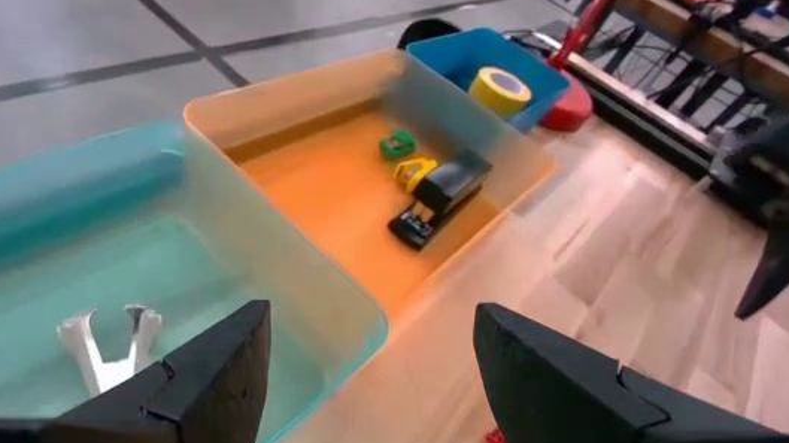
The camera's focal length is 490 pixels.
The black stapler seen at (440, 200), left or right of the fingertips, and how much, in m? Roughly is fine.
0.07 right
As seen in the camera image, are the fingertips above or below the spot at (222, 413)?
above
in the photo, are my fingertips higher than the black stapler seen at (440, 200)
no
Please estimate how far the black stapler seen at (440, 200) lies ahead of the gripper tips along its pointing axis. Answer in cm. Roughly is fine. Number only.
26
